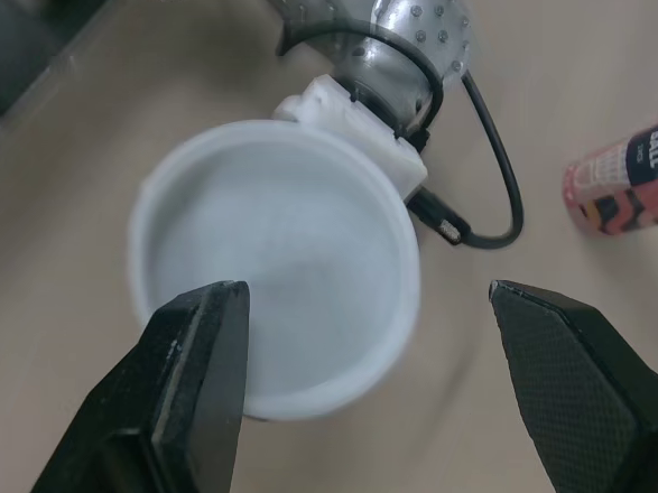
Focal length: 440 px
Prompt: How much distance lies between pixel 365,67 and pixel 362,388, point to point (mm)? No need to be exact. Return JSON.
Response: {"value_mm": 155}

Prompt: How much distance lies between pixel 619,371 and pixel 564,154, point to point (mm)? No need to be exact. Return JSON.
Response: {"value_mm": 324}

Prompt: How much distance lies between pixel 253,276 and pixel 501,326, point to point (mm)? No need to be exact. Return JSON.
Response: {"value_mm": 59}

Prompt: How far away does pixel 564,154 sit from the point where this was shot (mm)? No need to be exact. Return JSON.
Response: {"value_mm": 339}

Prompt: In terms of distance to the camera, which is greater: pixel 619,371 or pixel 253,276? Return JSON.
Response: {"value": "pixel 253,276"}

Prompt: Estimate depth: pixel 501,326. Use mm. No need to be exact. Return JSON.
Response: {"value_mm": 101}

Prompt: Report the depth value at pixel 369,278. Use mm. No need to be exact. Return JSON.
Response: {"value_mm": 101}

